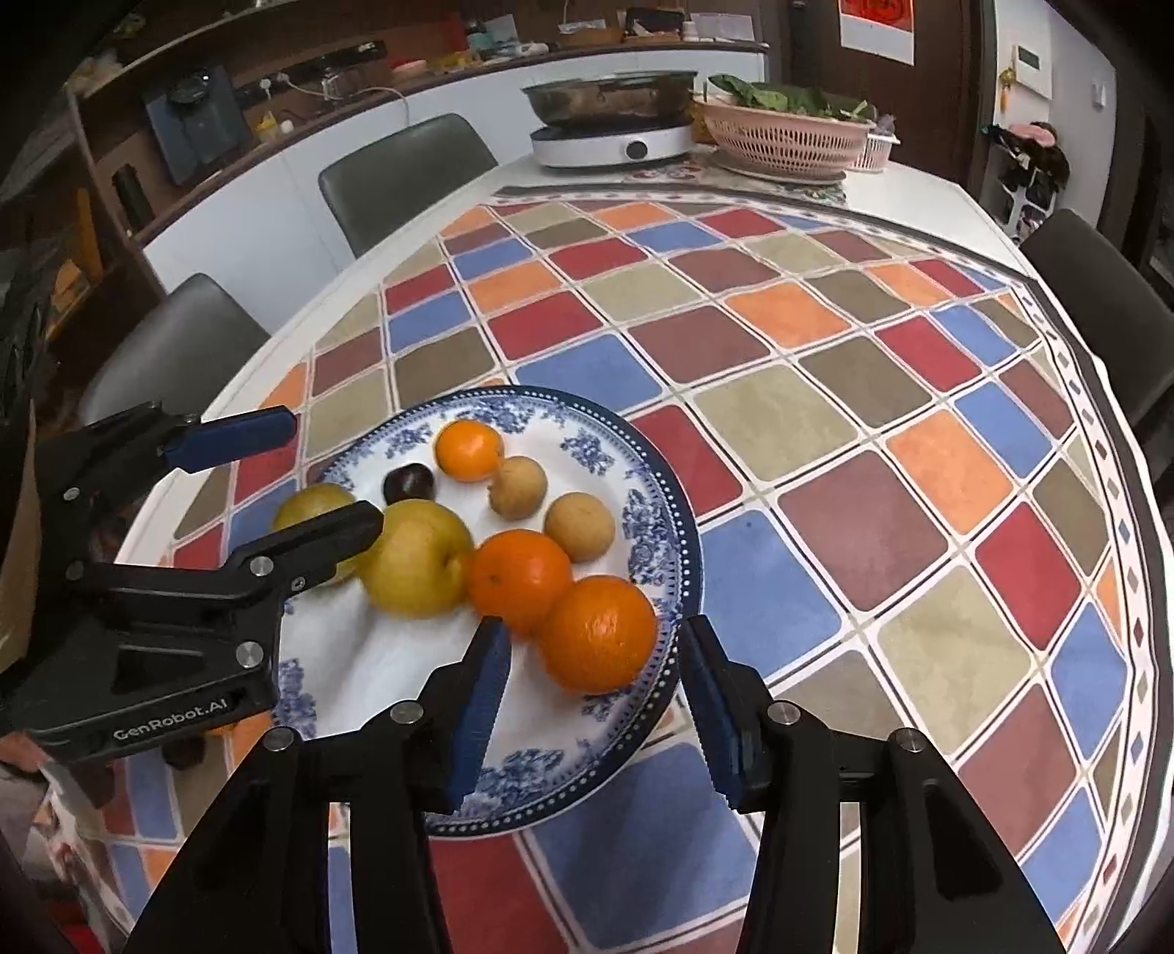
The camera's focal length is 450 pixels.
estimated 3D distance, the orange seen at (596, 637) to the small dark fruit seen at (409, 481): 124 mm
